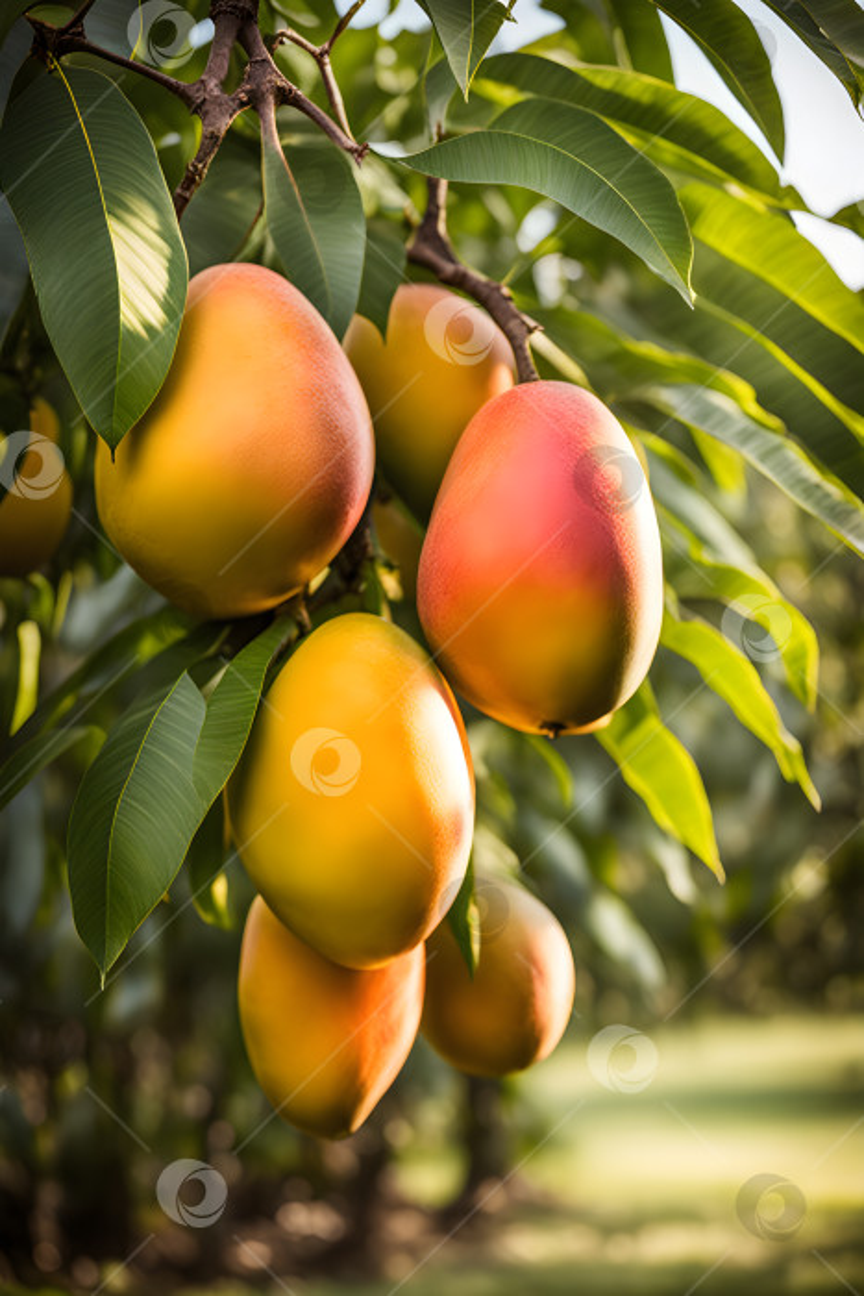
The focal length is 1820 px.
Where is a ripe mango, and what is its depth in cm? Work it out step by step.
Location: (357, 795)
Edges: (354, 965), (357, 613)
Size in pixels = sqrt((357 - 354)^2 + (965 - 613)^2) = 352 px
Actual size: about 11.6 cm
Depth = focal length * actual size / size in pixels = 1820 * 11.6 / 352 = 60.0 cm
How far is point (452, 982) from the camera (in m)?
0.741
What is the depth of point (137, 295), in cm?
57.6
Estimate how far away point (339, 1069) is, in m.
0.667
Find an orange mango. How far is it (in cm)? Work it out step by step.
Location: (544, 563)
Edges: (544, 382), (548, 734)
Size in pixels = sqrt((548 - 544)^2 + (734 - 382)^2) = 352 px
Actual size: about 11.7 cm
Depth = focal length * actual size / size in pixels = 1820 * 11.7 / 352 = 60.5 cm
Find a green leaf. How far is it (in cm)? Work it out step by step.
Location: (154, 795)
Edges: (80, 932), (280, 621)
Size in pixels = sqrt((280 - 80)^2 + (932 - 621)^2) = 370 px
Actual size: about 12.0 cm
Depth = focal length * actual size / size in pixels = 1820 * 12.0 / 370 = 59.0 cm
